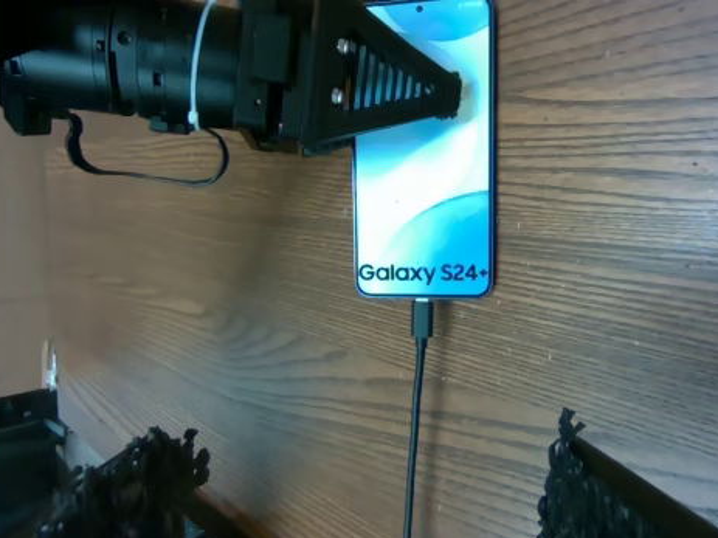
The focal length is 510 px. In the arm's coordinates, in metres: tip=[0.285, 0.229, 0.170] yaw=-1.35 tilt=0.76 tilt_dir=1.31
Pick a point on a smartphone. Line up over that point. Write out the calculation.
Smartphone: at (425, 162)
Where the gripper would land: (627, 322)
Error right in the picture ≈ -0.103 m
Error up in the picture ≈ 0.079 m
Picture right, in the arm's axes = (cos(yaw), sin(yaw)) = (cos(-1.35), sin(-1.35)) = (0.219, -0.976)
Picture up, in the arm's axes = (-sin(yaw), cos(yaw)) = (0.976, 0.219)
Move = error right * picture right + error up * picture up = -0.103 * (0.219, -0.976) + 0.079 * (0.976, 0.219) = (0.055, 0.118) m
Goal = tip + move = (0.285, 0.229) + (0.055, 0.118) = (0.340, 0.347) m
Length of the move = sqrt(0.055^2 + 0.118^2) = 0.130 m
Lined up already (within 0.02 m)? 0.130 >= 0.02, so no
